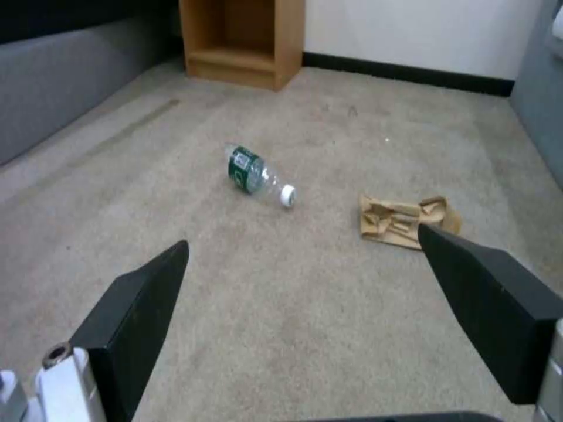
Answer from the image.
**the depth at pixel (169, 358), in centimetres? A rough figure will do. Return JSON.**
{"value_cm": 37}

**Need the farther of the crumpled tan paper wrapper located at (404, 221) and pixel (96, 78) from the camera. Return JSON.**
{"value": "pixel (96, 78)"}

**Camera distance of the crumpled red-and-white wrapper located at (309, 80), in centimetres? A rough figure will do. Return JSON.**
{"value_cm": null}

**How much distance separates the camera from pixel (313, 392), in centimetres? A rough figure will do. Return JSON.**
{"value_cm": 34}

